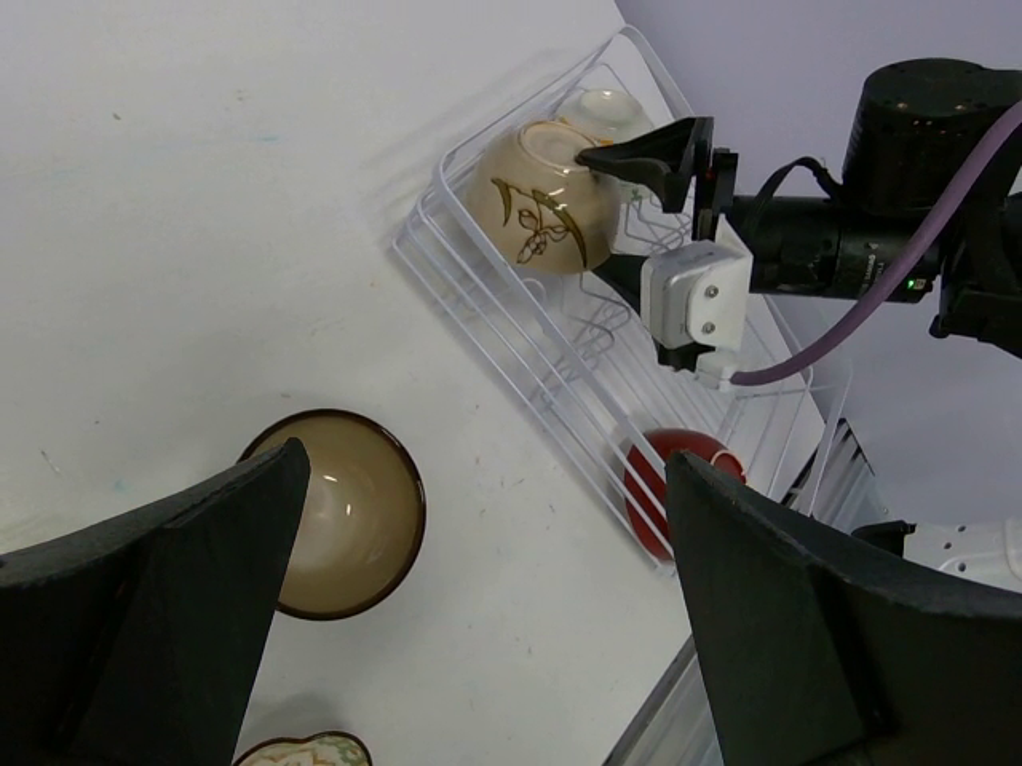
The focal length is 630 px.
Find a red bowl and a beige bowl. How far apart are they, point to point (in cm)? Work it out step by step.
Red bowl: at (665, 438), depth ≈ 53.5 cm
Beige bowl: at (548, 211), depth ≈ 40.7 cm
Difference in the image plane ≈ 19.1 cm
Depth difference = 53.5 − 40.7 = 12.8 cm
Total distance = √(difference in the image plane² + depth difference²) = √(19.1² + 12.8²) = 23.0 cm
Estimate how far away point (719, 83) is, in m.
0.75
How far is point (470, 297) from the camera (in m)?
0.50
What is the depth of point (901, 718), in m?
0.06
